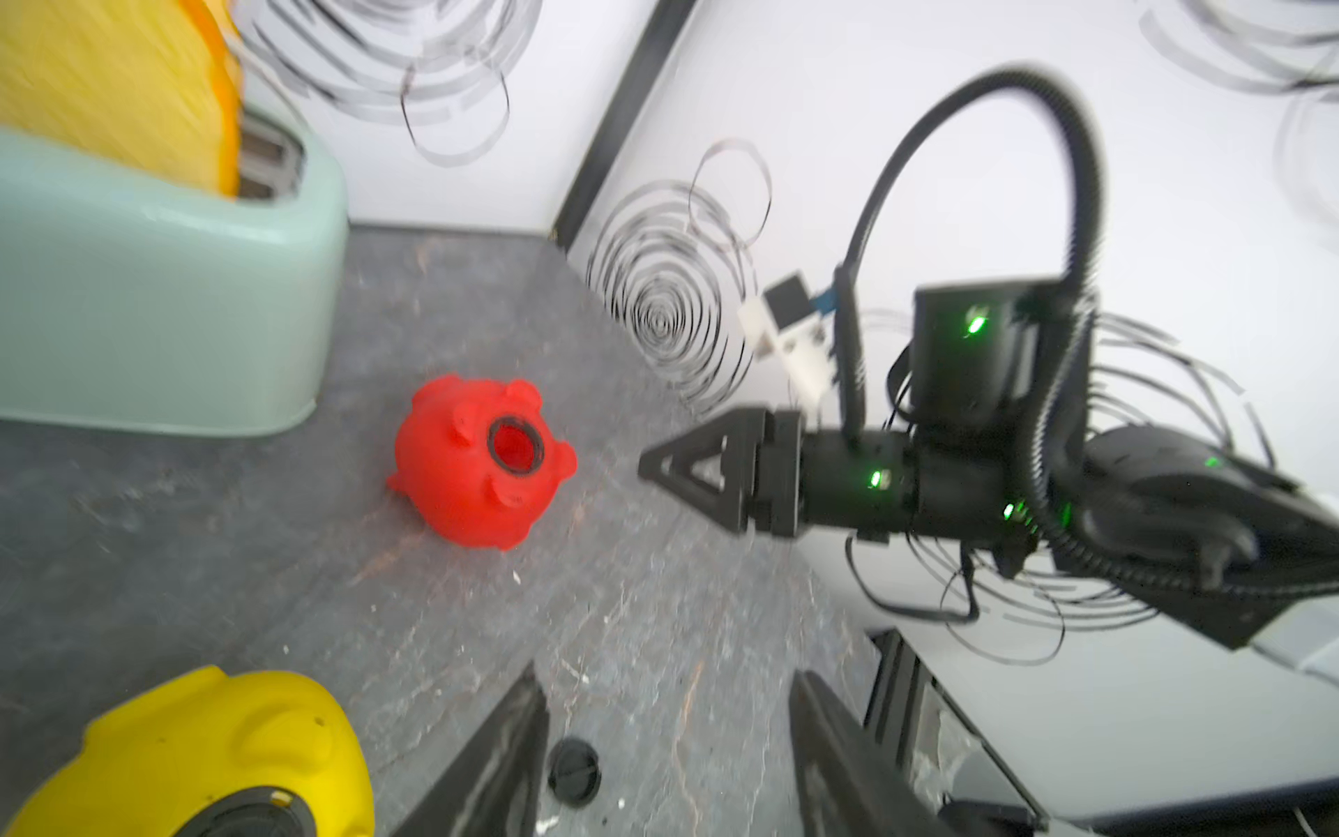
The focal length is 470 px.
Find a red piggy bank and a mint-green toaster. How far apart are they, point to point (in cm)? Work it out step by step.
Red piggy bank: pixel (481, 460), depth ≈ 30.3 cm
Mint-green toaster: pixel (169, 289), depth ≈ 22.5 cm
Gap across the image ≈ 14.6 cm
Depth gap = 30.3 − 22.5 = 7.8 cm
Total distance = √(gap across the image² + depth gap²) = √(14.6² + 7.8²) = 16.6 cm
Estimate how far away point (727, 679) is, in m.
0.428
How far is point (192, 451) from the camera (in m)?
0.298
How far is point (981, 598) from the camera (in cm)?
55.3
